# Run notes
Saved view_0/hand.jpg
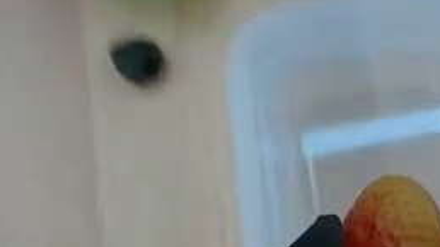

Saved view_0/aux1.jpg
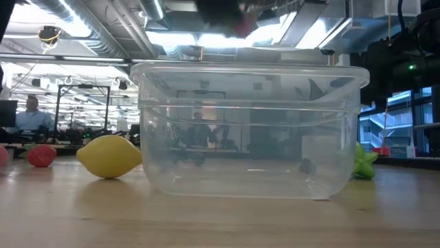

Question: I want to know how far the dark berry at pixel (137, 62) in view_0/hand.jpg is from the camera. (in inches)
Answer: That's 10.7 in.

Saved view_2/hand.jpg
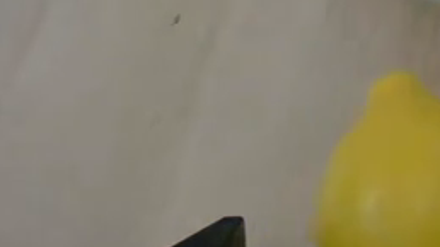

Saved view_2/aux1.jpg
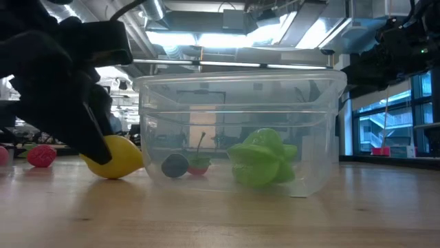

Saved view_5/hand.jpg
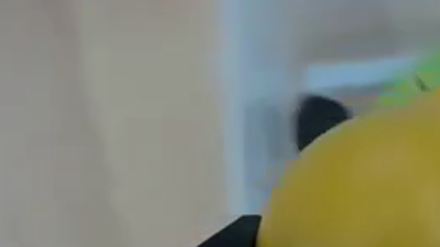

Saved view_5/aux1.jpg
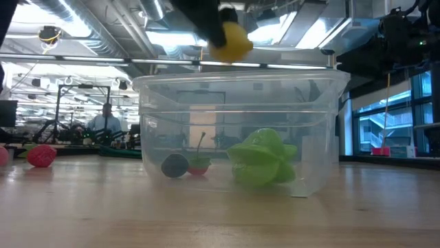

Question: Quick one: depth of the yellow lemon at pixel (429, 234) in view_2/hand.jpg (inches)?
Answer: I'd say 3.4 in.

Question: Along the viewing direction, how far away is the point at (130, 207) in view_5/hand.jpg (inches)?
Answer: About 10.2 in from the camera.

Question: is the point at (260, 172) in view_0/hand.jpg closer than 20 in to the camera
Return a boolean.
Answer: True

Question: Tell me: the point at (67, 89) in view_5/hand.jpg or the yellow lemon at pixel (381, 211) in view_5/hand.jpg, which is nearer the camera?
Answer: The yellow lemon at pixel (381, 211) in view_5/hand.jpg is closer to the camera.

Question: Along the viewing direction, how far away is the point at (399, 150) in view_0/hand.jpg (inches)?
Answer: Depth: 9.7 in.

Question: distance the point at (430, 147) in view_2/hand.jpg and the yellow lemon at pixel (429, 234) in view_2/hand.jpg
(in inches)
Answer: Around 0.6 in, point to point.

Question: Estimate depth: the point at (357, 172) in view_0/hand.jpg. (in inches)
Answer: About 9.8 in.

